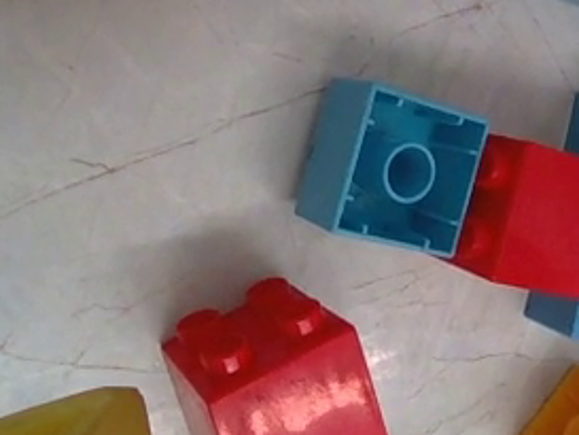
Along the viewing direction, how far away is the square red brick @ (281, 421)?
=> Around 16.3 centimeters.
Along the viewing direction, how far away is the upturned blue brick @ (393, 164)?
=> Around 18.2 centimeters.
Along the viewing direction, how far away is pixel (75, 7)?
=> Around 16.3 centimeters.
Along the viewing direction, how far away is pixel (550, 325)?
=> Around 21.7 centimeters.
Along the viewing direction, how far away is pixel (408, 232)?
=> Around 18.2 centimeters.
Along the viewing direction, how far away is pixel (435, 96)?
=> Around 20.0 centimeters.
